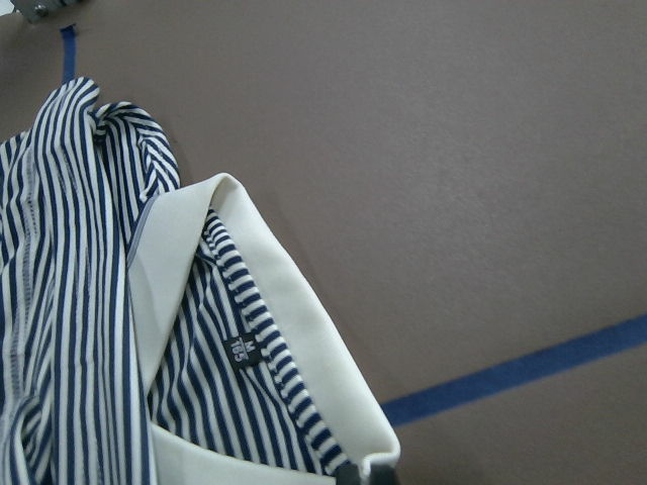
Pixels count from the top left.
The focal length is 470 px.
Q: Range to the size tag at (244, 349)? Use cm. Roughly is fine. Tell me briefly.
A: Maybe 19 cm.
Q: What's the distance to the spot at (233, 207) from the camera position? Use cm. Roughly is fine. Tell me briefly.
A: It's roughly 22 cm from the lens.
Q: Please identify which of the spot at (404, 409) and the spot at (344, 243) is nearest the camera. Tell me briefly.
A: The spot at (404, 409) is closer.
